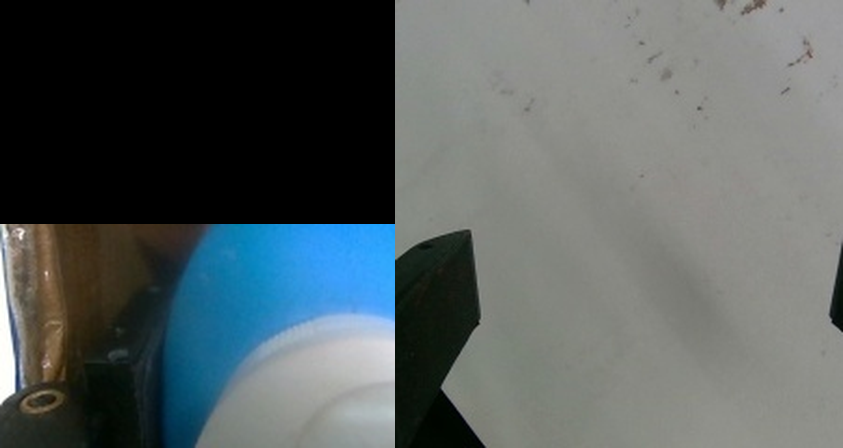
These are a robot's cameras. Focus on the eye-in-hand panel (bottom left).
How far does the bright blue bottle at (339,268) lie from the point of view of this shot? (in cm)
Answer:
6.7 cm or so.
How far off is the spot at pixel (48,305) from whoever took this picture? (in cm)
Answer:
7.8 cm, roughly.
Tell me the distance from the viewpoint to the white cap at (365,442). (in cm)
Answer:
It's about 5.2 cm away.
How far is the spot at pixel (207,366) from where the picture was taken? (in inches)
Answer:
Its depth is about 2.9 in.
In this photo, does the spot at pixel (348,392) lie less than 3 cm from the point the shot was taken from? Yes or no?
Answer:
no
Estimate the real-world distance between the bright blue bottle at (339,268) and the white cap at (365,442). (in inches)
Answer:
Looks like 1.0 in.
